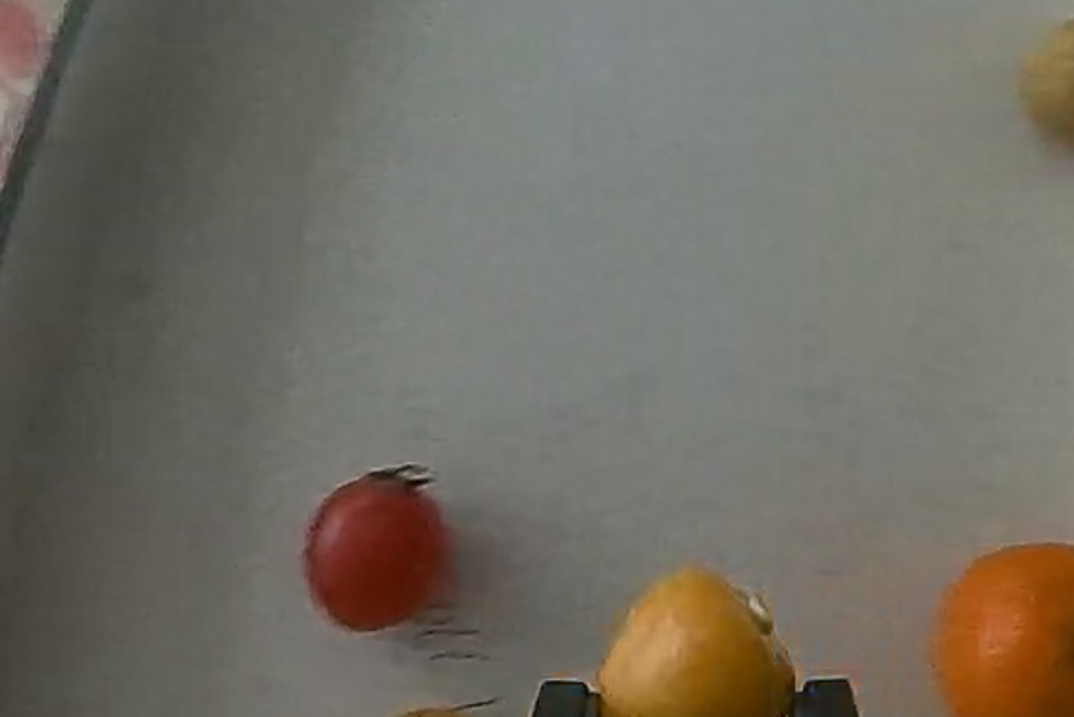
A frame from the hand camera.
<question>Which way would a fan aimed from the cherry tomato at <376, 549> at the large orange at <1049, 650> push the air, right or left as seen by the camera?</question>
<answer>right</answer>
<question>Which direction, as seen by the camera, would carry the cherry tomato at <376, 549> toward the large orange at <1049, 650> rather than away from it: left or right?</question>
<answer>right</answer>
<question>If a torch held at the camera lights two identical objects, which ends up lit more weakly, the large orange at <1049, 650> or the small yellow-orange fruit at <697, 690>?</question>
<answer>the large orange</answer>
